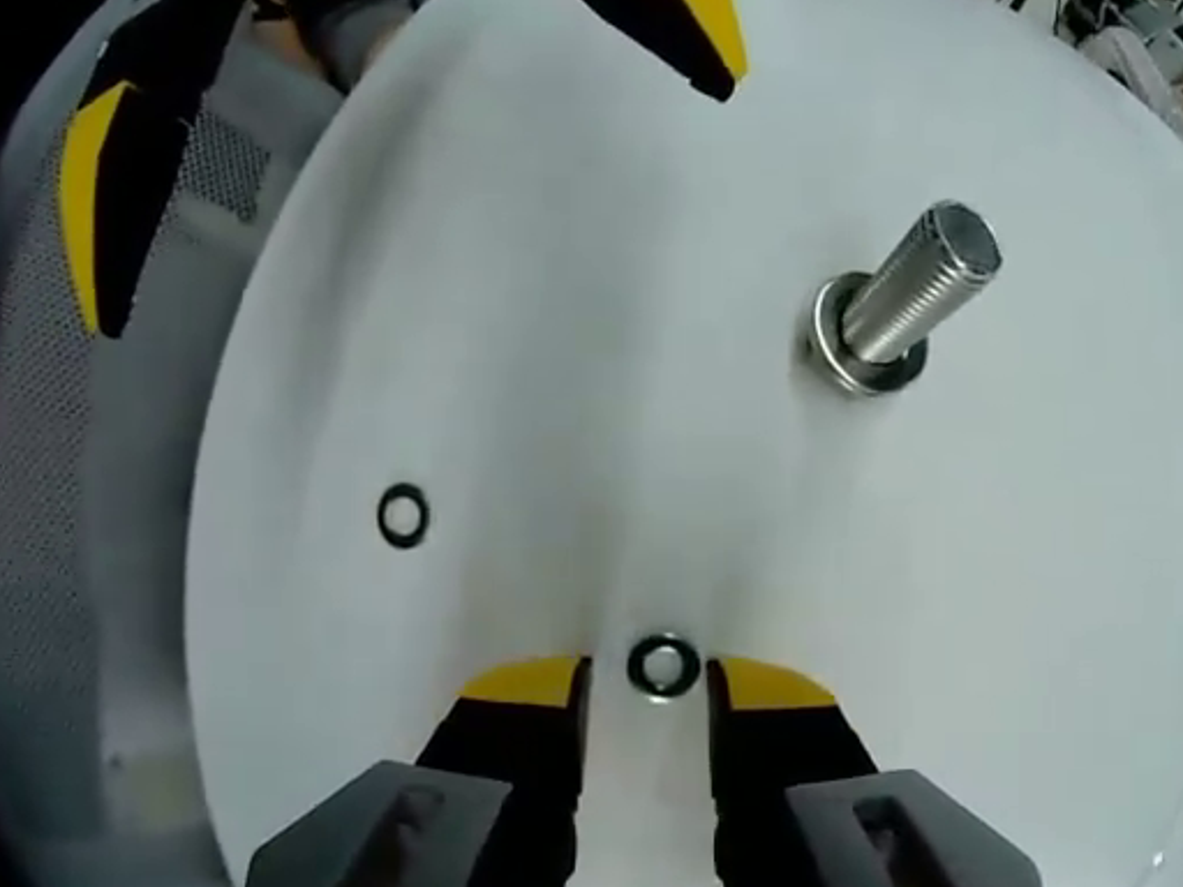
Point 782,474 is 0.0 cm above the table.
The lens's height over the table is 13.2 cm.
